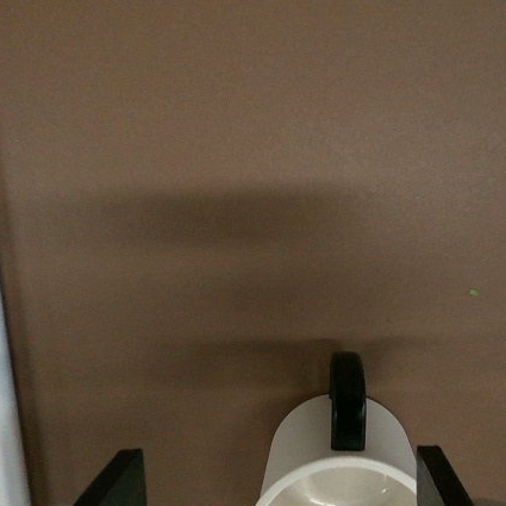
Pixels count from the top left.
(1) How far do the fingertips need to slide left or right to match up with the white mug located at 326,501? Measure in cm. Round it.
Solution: right by 2 cm
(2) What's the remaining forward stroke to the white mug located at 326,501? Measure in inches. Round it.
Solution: 5 in
